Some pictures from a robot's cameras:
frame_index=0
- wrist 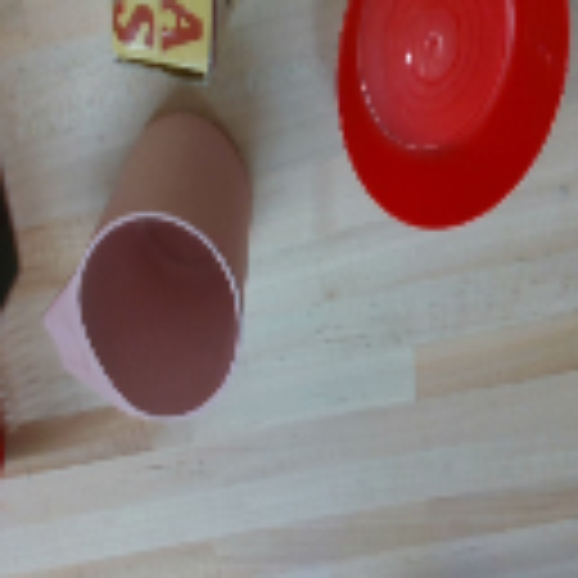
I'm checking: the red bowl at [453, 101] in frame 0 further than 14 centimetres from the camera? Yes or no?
Yes.

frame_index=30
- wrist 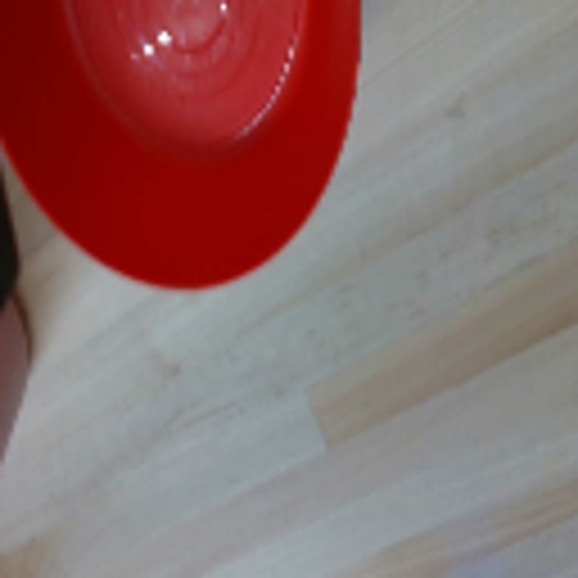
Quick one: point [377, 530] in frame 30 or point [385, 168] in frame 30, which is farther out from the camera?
Point [377, 530] in frame 30.

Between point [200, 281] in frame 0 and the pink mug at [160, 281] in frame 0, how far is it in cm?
Around 2.4 centimetres.

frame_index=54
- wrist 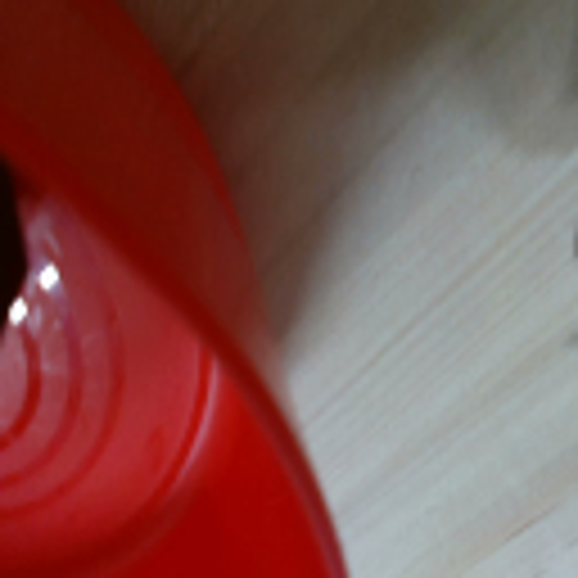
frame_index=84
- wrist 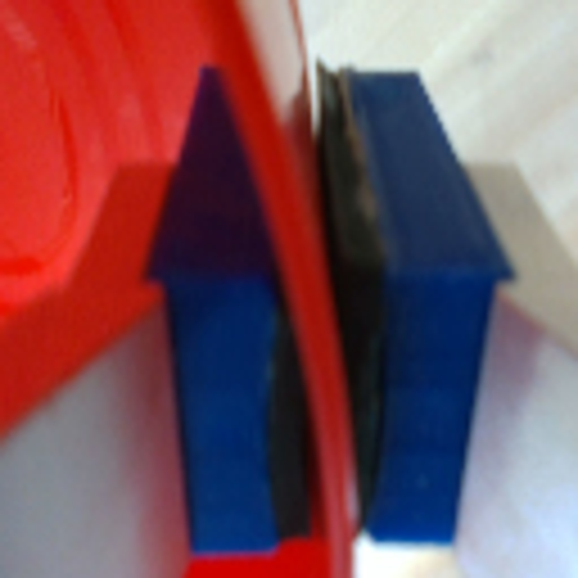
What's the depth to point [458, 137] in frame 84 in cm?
Around 20.3 centimetres.

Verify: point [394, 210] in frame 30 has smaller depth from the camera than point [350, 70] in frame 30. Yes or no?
No.

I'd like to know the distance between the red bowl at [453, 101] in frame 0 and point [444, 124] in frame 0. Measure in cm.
Around 1.1 centimetres.

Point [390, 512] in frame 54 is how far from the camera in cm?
Around 12.1 centimetres.

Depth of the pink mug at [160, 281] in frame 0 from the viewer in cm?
Around 33.7 centimetres.

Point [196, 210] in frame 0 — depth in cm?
Around 26.1 centimetres.

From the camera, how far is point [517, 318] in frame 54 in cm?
Around 10.0 centimetres.

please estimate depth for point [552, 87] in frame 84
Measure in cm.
Around 19.7 centimetres.

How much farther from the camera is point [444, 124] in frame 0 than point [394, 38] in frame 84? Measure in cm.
14.8 centimetres.

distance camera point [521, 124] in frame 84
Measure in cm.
Around 20.2 centimetres.

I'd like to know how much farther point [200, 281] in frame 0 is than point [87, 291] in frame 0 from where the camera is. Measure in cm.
Around 7.0 centimetres.

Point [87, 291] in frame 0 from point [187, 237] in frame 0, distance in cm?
Around 8.5 centimetres.

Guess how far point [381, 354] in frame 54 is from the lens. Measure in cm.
Around 10.1 centimetres.

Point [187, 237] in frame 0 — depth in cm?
Around 34.3 centimetres.

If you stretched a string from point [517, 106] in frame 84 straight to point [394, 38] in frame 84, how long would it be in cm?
Around 5.0 centimetres.

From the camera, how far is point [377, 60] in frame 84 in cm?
Around 18.7 centimetres.

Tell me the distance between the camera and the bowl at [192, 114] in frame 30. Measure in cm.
Around 21.9 centimetres.

